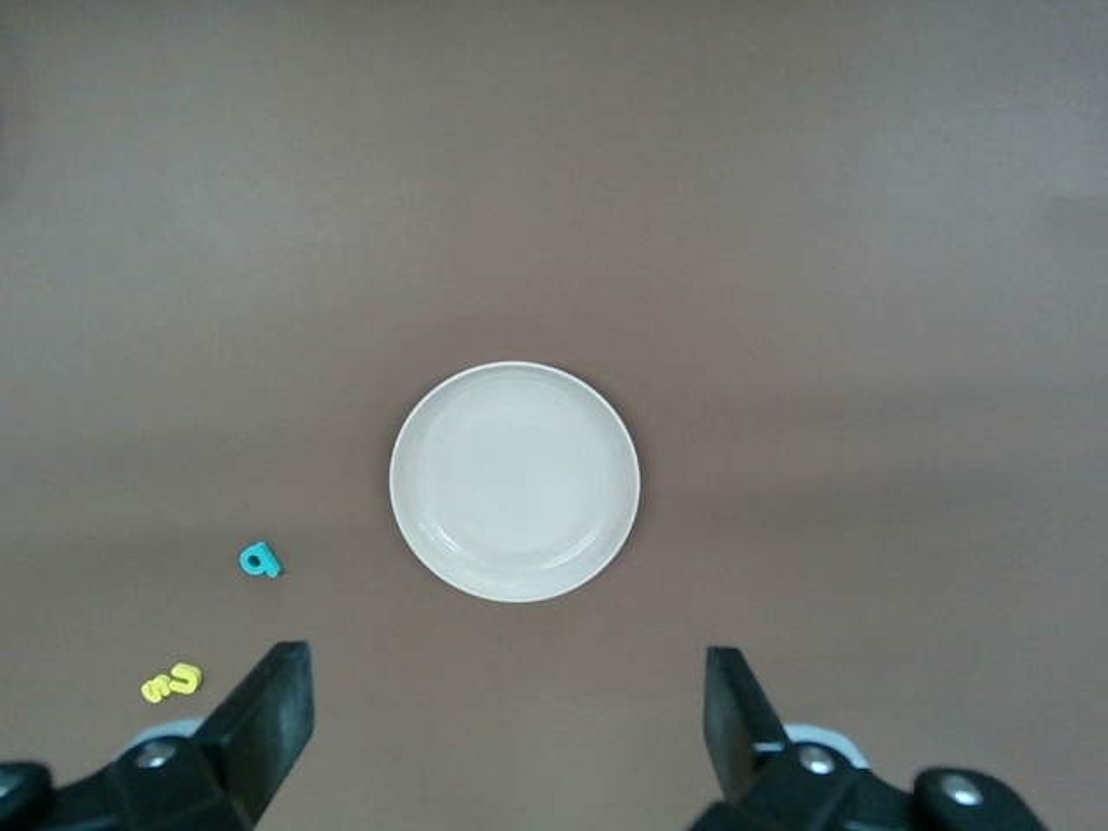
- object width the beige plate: 0.199 metres
